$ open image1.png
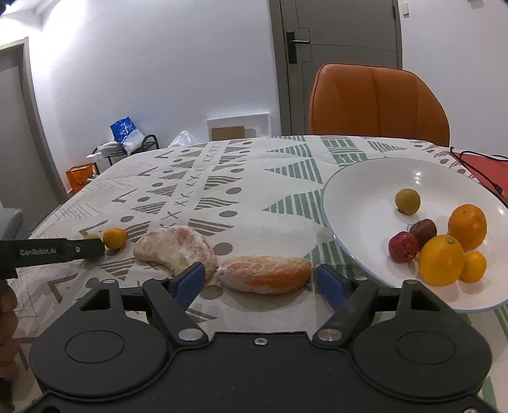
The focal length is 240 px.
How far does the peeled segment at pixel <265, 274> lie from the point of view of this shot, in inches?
Its depth is about 6.0 inches.
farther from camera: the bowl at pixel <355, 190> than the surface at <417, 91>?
No.
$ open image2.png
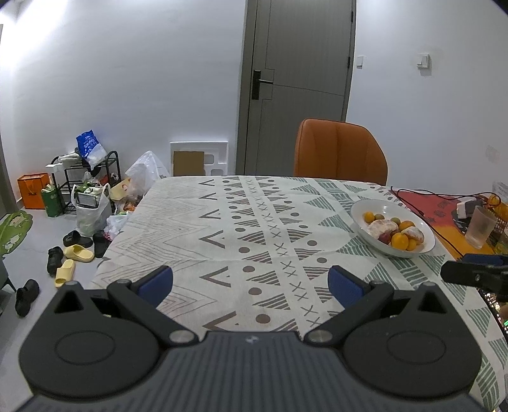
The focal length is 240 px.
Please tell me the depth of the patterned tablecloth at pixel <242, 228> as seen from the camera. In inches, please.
Roughly 16.9 inches.
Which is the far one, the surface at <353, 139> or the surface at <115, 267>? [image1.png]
That's the surface at <353, 139>.
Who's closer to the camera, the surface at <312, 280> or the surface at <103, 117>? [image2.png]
Looks like the surface at <312, 280>.
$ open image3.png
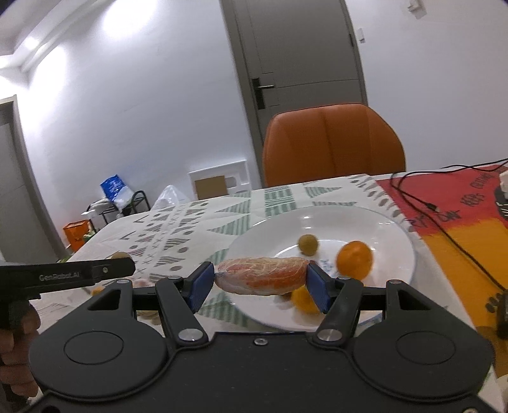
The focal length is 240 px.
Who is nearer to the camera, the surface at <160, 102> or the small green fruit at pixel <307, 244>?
It's the small green fruit at pixel <307, 244>.
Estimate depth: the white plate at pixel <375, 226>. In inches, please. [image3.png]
I'd estimate 10.4 inches.
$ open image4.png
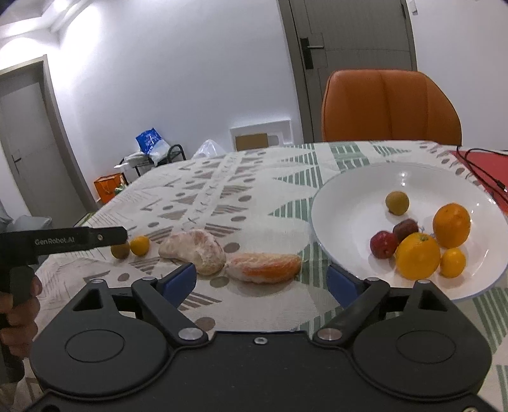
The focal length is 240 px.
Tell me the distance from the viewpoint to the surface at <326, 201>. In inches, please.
Roughly 9.1 inches.
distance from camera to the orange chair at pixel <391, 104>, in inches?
It's 23.9 inches away.
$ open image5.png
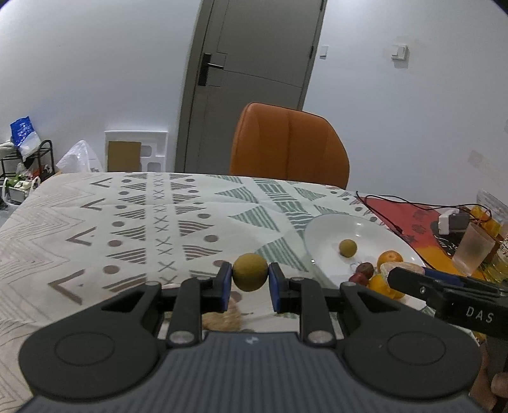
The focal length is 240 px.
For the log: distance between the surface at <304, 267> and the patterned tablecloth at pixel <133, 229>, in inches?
Just about 9.0 inches.
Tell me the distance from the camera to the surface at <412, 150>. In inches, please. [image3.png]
Estimated at 41.0 inches.
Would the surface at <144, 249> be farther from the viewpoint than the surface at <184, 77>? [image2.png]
No.
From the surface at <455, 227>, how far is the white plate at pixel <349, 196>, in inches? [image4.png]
I get 4.8 inches.
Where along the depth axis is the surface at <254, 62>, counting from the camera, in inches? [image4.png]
It's 55.3 inches away.
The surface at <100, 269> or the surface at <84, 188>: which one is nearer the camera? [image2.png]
The surface at <100, 269> is nearer.
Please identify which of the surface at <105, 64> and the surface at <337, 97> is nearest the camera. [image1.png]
The surface at <337, 97> is closer.
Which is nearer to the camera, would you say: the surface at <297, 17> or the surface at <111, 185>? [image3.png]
The surface at <297, 17> is nearer the lens.
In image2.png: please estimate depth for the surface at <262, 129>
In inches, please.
I'd say 69.1 inches.
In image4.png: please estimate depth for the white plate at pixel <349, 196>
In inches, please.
9.7 inches from the camera.
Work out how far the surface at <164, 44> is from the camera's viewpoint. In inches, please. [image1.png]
It's 51.1 inches away.
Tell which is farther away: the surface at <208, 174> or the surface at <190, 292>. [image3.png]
The surface at <208, 174> is deeper.
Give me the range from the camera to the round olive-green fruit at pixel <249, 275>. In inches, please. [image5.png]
Estimated at 5.4 inches.
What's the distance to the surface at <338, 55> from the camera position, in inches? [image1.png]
The depth is 49.2 inches.
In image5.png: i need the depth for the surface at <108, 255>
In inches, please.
Around 9.0 inches.
